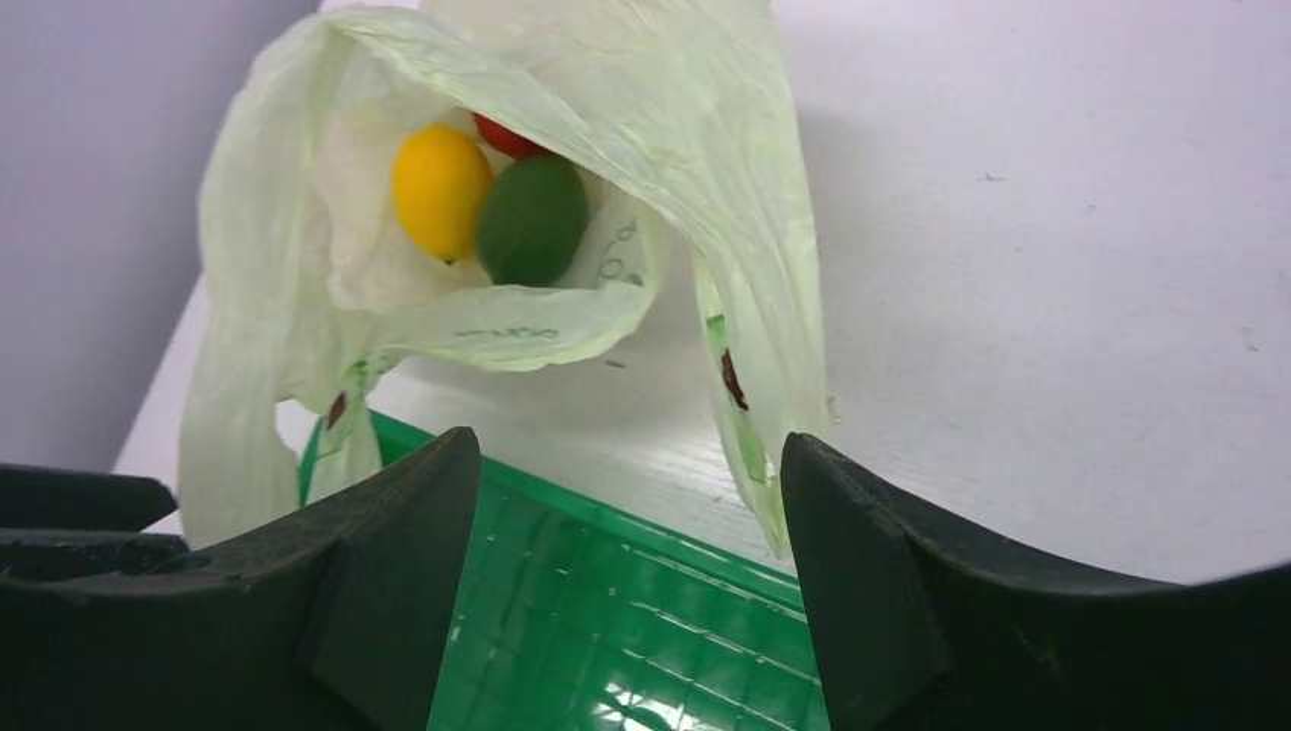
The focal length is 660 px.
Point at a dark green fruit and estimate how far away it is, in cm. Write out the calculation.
Pixel: (535, 213)
Edge pixels: (479, 215), (587, 224)
Size in the image = sqrt((587 - 479)^2 + (224 - 215)^2) = 108 px
True size: about 6.4 cm
Depth = focal length * true size / size in the image = 660 * 6.4 / 108 = 39.1 cm
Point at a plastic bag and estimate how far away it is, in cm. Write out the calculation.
Pixel: (638, 82)
Edge pixels: (204, 267), (818, 278)
Size in the image = sqrt((818 - 204)^2 + (278 - 267)^2) = 614 px
True size: about 21.4 cm
Depth = focal length * true size / size in the image = 660 * 21.4 / 614 = 23.0 cm
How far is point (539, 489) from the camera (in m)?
0.320
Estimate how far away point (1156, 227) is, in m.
0.315
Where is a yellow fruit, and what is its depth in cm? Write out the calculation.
Pixel: (442, 175)
Edge pixels: (421, 248), (454, 130)
Size in the image = sqrt((454 - 421)^2 + (248 - 130)^2) = 123 px
True size: about 7.2 cm
Depth = focal length * true size / size in the image = 660 * 7.2 / 123 = 38.6 cm
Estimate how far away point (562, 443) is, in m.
0.392
